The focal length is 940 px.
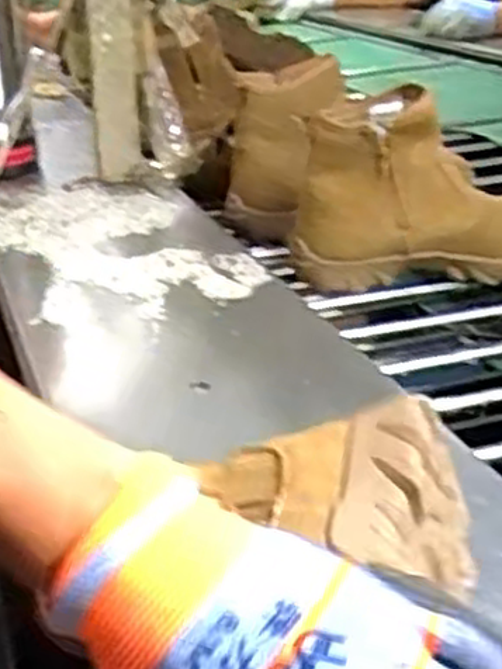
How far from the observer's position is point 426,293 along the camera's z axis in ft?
3.126

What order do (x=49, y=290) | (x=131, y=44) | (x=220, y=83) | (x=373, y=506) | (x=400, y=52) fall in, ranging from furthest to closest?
(x=400, y=52)
(x=220, y=83)
(x=131, y=44)
(x=49, y=290)
(x=373, y=506)

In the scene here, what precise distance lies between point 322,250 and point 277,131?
16.3 cm

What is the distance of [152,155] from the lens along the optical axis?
1.267 metres

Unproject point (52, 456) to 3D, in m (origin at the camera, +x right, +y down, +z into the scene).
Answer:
(-0.067, 0.041, 0.315)

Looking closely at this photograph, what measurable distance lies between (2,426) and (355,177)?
633mm

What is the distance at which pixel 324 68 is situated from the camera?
1.025 meters

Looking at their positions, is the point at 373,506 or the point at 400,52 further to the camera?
the point at 400,52

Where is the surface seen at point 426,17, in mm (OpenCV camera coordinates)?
(412, -753, 2322)

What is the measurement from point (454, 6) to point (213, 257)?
1.587 metres

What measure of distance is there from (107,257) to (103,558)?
2.326 feet

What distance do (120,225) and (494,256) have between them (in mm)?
408

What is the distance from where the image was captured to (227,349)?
76.2 cm

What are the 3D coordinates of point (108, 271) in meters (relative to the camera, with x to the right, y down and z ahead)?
(-0.139, -0.060, 0.910)

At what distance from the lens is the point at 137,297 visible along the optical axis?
852 millimetres

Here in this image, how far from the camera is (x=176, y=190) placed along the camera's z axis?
116.4cm

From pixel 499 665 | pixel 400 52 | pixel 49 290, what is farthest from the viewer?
pixel 400 52

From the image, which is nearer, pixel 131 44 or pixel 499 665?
pixel 499 665

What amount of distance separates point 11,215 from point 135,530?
872 mm

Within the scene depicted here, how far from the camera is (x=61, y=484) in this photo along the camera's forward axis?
0.305m

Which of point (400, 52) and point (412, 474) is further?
point (400, 52)

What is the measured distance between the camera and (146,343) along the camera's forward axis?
79.5 cm

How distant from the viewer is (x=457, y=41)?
215.9 centimetres
